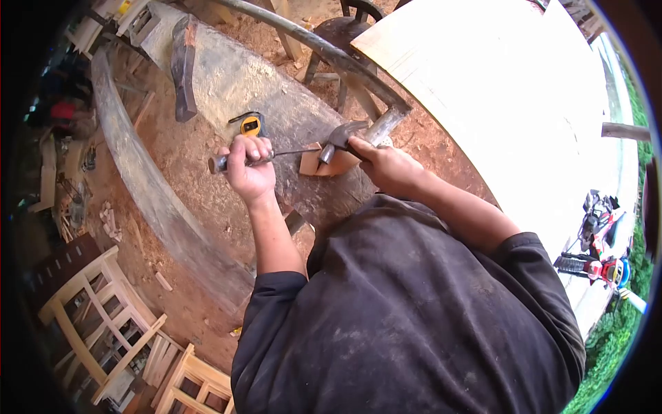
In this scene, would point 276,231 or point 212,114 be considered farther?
point 212,114

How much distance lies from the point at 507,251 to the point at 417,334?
0.667 feet

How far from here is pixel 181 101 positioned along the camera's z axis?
15.74 inches

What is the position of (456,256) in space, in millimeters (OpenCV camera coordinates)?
(167, 66, 256)

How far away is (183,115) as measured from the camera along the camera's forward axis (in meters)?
0.415

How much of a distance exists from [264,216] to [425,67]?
0.543m

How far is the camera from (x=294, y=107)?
1.491 ft

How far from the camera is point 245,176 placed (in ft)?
0.943

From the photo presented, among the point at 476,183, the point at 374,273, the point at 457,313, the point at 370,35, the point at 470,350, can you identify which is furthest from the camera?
the point at 476,183

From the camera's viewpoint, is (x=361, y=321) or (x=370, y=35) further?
(x=370, y=35)

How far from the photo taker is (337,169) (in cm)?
46.7

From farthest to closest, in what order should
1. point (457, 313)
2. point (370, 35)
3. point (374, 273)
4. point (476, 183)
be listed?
point (476, 183) > point (370, 35) > point (374, 273) > point (457, 313)

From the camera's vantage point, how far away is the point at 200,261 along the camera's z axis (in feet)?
1.695

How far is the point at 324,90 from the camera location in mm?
1204

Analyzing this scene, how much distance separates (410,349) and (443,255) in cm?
14.4

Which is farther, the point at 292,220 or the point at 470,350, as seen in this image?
the point at 292,220

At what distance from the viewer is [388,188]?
36.5cm

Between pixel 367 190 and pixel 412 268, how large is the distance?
0.265 metres

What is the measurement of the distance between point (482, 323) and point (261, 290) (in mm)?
349

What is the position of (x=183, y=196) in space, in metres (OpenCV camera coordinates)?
(-1.170, -0.098, 1.308)

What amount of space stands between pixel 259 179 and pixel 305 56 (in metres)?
1.264

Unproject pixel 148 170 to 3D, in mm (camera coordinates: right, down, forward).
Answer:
(-630, -128, 488)

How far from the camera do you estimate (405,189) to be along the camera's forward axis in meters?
0.349
